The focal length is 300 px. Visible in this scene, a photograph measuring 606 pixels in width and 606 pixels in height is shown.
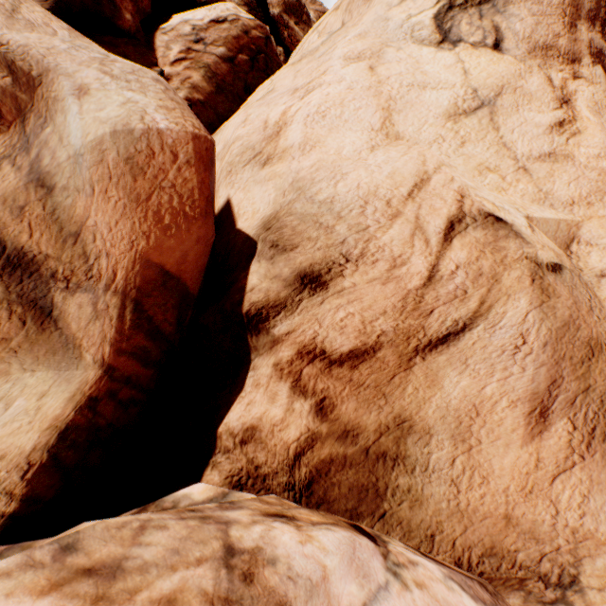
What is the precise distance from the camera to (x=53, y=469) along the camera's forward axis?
2.88 m

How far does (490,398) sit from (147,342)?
380 cm

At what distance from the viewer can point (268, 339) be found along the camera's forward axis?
3650 millimetres

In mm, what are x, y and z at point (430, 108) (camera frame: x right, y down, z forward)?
(2152, -3289, 5121)

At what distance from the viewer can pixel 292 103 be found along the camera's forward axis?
5242 millimetres

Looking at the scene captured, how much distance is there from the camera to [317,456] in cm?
322

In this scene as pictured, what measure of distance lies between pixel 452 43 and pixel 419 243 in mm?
4871

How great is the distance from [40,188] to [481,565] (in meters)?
6.15

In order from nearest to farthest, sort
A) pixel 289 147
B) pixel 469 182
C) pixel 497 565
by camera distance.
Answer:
pixel 497 565 → pixel 469 182 → pixel 289 147

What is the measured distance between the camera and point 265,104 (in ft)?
17.8

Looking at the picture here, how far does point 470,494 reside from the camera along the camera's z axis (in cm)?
319

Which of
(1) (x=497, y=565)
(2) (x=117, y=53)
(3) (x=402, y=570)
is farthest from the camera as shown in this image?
(2) (x=117, y=53)

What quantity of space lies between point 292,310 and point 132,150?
7.75ft

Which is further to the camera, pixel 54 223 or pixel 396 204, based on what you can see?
pixel 396 204

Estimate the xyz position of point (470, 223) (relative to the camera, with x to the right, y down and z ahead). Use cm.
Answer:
(203, -96, 369)

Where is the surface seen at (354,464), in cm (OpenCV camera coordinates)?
(57, 177, 332)

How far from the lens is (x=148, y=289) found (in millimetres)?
3223

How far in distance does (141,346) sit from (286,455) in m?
2.01

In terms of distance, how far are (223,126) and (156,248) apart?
4.49 meters

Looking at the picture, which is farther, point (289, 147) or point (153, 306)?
point (289, 147)

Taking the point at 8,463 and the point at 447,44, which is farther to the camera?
the point at 447,44

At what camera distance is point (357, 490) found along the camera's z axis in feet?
11.0

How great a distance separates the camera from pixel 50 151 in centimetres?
327
